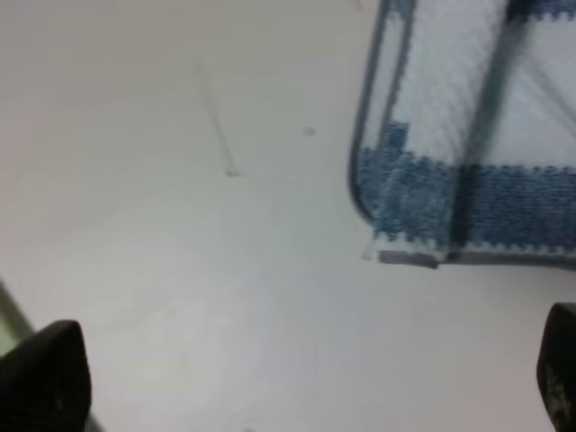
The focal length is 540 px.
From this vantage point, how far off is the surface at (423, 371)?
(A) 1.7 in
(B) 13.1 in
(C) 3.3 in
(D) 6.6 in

(B)

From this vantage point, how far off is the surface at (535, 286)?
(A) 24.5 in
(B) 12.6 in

(B)

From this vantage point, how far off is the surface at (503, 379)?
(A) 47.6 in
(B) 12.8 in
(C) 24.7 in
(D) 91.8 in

(B)

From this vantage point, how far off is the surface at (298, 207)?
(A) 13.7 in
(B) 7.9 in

(A)

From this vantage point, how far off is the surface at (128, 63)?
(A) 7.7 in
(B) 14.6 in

(B)

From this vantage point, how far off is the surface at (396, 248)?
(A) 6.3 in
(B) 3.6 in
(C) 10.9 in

(C)

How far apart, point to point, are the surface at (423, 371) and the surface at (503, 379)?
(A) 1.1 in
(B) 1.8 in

(B)

